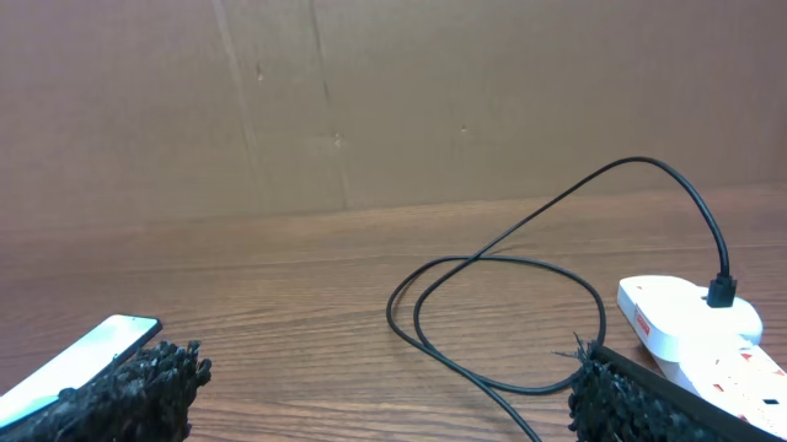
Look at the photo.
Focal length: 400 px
Question: If the camera had to face the connector squarely, which way would it rotate, left or right?
Answer: Right.

Question: If x were measured leftward from the right edge, which of the connector and the image centre would have the higher x, the object or the centre?
Answer: The centre.

Question: From the camera's view, to sweep the phone away from the gripper, do you sweep to the right?
Answer: No.

